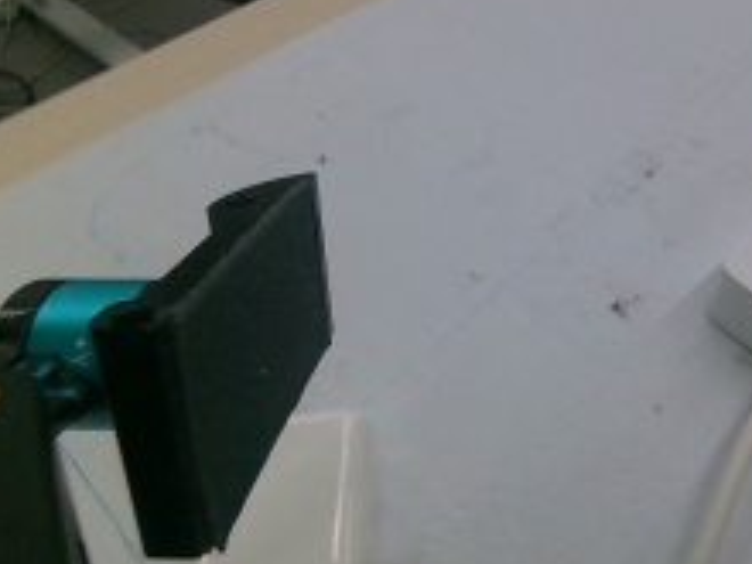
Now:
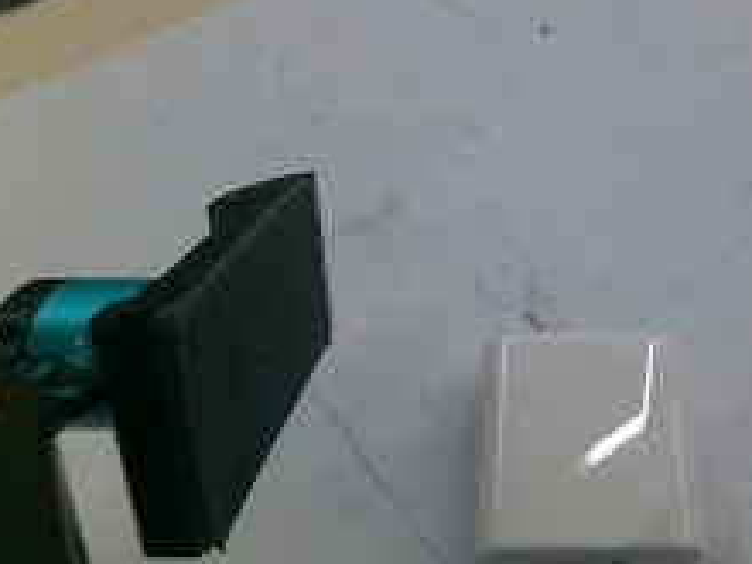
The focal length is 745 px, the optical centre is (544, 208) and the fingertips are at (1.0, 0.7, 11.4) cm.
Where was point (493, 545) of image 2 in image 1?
out of view
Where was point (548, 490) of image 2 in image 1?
[247, 540]
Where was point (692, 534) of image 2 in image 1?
[353, 563]
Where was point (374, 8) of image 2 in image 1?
[179, 156]
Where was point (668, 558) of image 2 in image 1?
out of view
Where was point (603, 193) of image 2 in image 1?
[353, 296]
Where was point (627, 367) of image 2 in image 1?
[330, 440]
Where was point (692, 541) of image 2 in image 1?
out of view
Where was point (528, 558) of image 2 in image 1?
out of view
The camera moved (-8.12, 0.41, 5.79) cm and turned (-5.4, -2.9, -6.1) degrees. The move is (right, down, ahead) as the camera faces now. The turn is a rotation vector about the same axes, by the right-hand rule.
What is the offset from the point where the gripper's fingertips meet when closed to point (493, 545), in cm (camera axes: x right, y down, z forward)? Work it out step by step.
In image 1: out of view, so can't triangulate
Estimated depth ≈ 14.7 cm
Right of the camera = (x - centre x) · depth / focal length = (493 - 544) · 14.7 / 745 = -1.0 cm
Down from the camera = (y - centre y) · depth / focal length = (545 - 208) · 14.7 / 745 = 6.6 cm
Offset = (right, down, depth) - fingertips = (-1.0, 6.6, 14.7) - (1.0, 0.7, 11.4) = (-2.0, 5.9, 3.3) cm
Between the fingers? no
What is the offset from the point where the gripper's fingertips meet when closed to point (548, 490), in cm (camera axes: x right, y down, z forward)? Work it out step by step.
In image 1: (247, 540)
Lens distortion: small
With the camera's turn undone = (247, 540) rotated by (5.4, 2.9, 6.1) degrees = (271, 424)
Parallax in x = 271 - 548 = -277 px
Pixels from centre = 271 - 544 = -273 px
Depth = (focal length · move right - pixels from centre · move ahead) / parallax = (745 · (-8.12) - (-273) · 5.79) / (-277) = (-6049.4 - (-1580.67)) / (-277) = -4468.73 / (-277) = 16.1 cm
Right of the camera = (x - centre x) · depth / focal length = (548 - 544) · 16.1 / 745 = 0.1 cm
Down from the camera = (y - centre y) · depth / focal length = (490 - 208) · 16.1 / 745 = 6.1 cm
Offset = (right, down, depth) - fingertips = (0.1, 6.1, 16.1) - (1.0, 0.7, 11.4) = (-0.9, 5.4, 4.7) cm
Between the fingers? no
